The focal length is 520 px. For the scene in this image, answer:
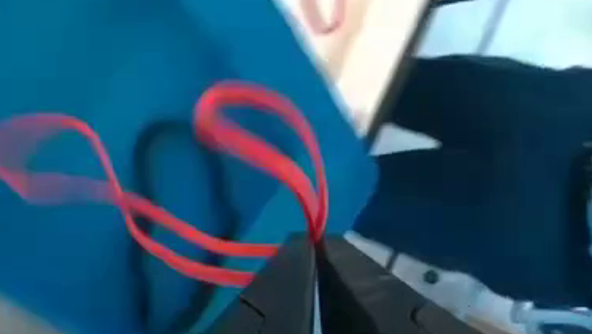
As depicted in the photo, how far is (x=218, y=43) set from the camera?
1.026 feet

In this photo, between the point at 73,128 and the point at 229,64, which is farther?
the point at 229,64

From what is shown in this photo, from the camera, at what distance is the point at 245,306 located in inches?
2.81

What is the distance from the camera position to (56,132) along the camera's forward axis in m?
0.254

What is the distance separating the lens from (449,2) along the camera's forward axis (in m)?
0.495

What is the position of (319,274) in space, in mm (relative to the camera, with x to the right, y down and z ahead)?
(4, 19, 91)

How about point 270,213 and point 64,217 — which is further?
point 270,213

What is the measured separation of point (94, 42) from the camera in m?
0.257

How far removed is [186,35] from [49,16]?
0.079 meters

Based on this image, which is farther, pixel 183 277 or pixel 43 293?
pixel 183 277

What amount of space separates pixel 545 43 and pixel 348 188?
8.691ft

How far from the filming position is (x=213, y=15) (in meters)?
0.295

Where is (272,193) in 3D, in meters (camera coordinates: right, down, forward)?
(-0.018, 0.019, 0.384)

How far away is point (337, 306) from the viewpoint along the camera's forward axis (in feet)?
0.279

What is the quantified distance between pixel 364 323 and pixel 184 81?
10.04 inches

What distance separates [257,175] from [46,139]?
0.504ft

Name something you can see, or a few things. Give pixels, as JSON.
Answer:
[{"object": "red band", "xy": [261, 153]}]

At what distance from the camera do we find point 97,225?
28.4cm
